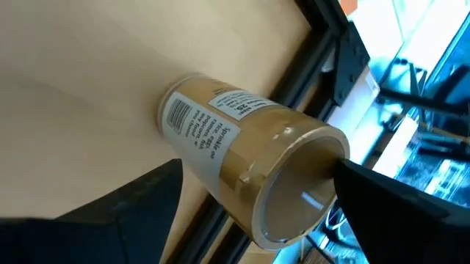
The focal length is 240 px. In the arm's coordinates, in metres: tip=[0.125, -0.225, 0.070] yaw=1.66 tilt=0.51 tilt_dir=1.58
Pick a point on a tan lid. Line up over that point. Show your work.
Tan lid: pixel (242, 158)
Going straight down, the gripper lands at: (257, 174)
Offset right in the picture ≈ -0.011 m
Offset up in the picture ≈ 0.013 m
Picture right, in the arm's axes = (cos(yaw), sin(yaw)) = (cos(1.66), sin(1.66)) = (-0.089, 0.996)
Picture up, in the arm's axes = (-sin(yaw), cos(yaw)) = (-0.996, -0.089)
Move = offset right × picture right + offset up × picture up = -0.011 × (-0.089, 0.996) + 0.013 × (-0.996, -0.089) = (-0.012, -0.012) m
Goal = tip + move = (0.125, -0.225) + (-0.012, -0.012) = (0.113, -0.237) m
Length of the move = √((-0.012)² + (-0.012)²) = 0.017 m
Lined up already (within 0.02 m)? 0.017 < 0.02, so yes
